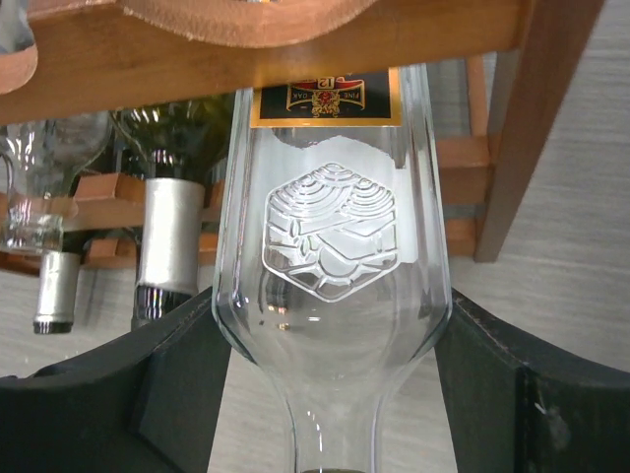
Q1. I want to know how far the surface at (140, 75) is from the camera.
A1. about 0.126 m

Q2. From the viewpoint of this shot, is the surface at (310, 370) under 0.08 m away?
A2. nope

